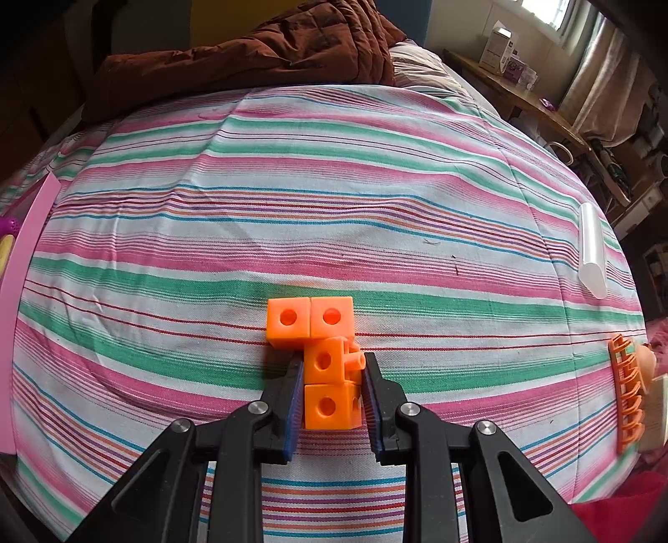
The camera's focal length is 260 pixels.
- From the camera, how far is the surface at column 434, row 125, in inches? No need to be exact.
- ~9 in.
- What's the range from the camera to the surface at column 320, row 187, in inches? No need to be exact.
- ~7 in.
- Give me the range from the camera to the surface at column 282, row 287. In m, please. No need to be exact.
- ~0.14 m.
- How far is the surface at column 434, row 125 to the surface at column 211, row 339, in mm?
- ~303 mm.
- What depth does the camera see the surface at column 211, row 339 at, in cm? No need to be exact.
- ~12 cm.
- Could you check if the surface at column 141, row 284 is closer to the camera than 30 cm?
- Yes.
